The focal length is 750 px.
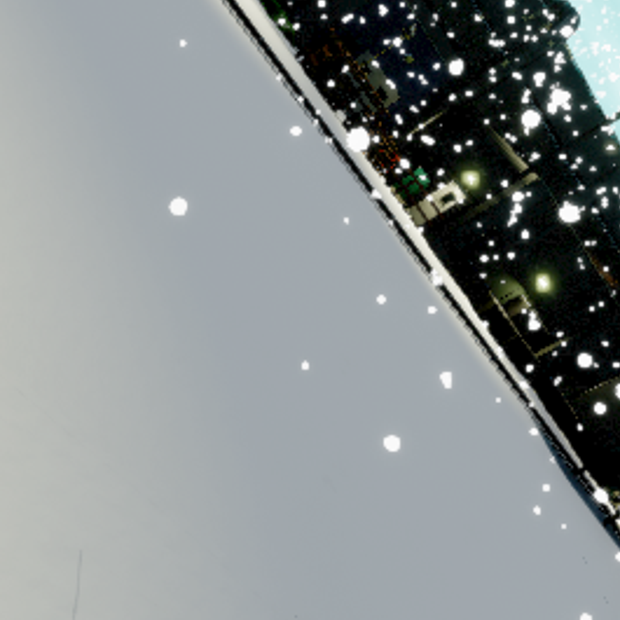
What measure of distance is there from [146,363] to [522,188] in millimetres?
26913

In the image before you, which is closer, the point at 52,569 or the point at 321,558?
the point at 52,569

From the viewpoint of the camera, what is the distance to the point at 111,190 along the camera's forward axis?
567 cm

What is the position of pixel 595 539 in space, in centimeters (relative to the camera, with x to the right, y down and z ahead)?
(811, 631, 2453)

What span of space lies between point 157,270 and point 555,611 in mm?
9487

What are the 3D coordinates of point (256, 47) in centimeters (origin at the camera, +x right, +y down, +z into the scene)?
(-147, -726, 1971)

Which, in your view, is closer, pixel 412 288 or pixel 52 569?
pixel 52 569

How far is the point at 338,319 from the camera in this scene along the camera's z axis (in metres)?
10.3

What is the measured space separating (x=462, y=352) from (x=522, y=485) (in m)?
5.10

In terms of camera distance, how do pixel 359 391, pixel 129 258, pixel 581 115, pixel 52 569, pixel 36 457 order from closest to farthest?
pixel 52 569 → pixel 36 457 → pixel 129 258 → pixel 359 391 → pixel 581 115

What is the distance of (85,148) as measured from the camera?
18.4 ft

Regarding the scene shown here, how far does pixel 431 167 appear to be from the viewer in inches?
1353

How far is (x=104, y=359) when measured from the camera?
432 centimetres

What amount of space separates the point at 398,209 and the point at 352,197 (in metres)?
8.69

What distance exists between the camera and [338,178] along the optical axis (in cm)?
1915

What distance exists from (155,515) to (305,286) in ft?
19.1

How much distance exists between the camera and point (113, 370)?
171 inches

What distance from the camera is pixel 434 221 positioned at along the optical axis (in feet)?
104

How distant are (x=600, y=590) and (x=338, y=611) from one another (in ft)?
49.1

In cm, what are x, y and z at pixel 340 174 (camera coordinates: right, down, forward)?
(80, -376, 2024)

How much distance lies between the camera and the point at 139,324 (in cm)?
492

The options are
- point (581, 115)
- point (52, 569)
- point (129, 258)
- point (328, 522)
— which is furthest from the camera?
point (581, 115)
